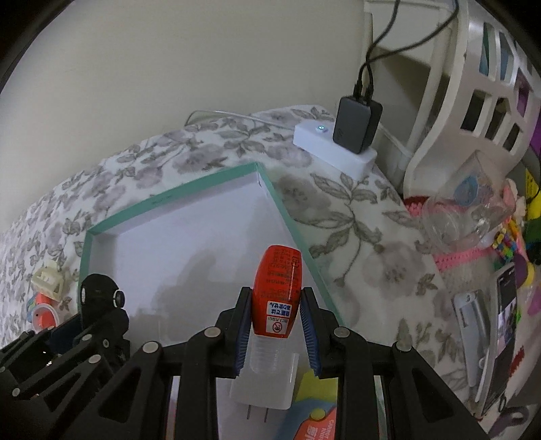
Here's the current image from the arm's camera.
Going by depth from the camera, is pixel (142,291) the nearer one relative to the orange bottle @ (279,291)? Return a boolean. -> false
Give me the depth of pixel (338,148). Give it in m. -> roughly 0.236 meters
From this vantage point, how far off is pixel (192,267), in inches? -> roughly 7.2 inches
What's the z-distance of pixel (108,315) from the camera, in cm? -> roughly 10.0 centimeters
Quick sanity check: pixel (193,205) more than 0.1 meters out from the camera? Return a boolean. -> true
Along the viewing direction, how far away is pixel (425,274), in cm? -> roughly 17.4 centimeters
